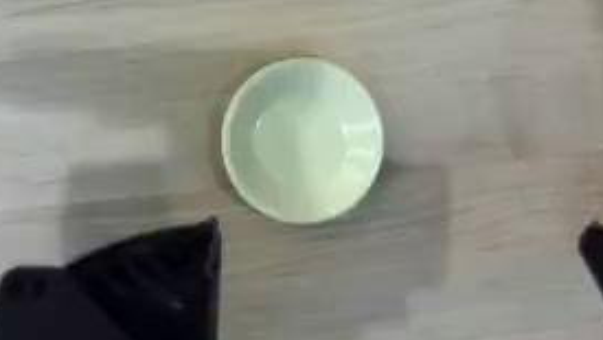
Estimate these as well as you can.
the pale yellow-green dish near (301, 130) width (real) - 79 mm
